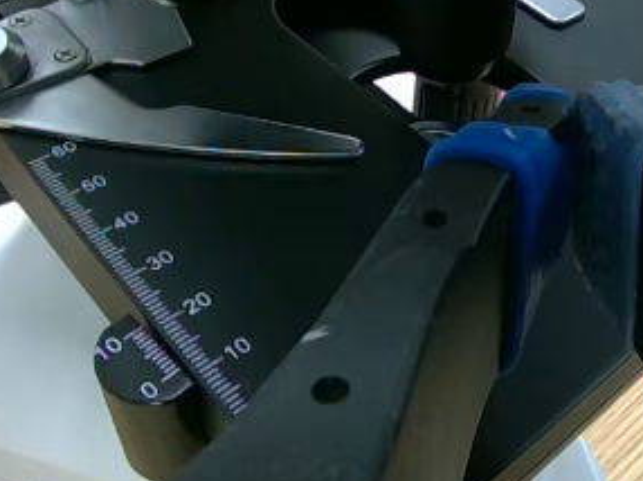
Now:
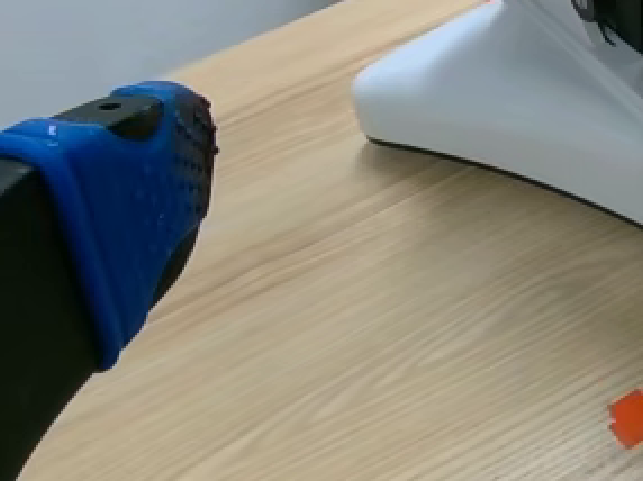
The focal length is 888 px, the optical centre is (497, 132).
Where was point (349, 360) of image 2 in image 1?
out of view
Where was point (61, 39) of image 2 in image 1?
out of view
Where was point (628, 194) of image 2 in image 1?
out of view
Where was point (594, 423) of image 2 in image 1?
out of view
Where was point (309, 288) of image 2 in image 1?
out of view
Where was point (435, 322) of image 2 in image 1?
out of view
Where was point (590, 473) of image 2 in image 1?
out of view
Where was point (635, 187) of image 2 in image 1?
out of view
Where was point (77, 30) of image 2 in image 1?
out of view
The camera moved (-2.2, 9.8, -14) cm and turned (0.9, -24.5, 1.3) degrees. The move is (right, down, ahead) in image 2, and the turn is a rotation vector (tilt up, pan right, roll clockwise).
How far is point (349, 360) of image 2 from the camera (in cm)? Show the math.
Same point in image 1: out of view, so can't triangulate
Depth ~ 38.7 cm
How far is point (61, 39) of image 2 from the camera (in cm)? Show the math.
Same point in image 1: out of view, so can't triangulate
Depth ~ 146.0 cm
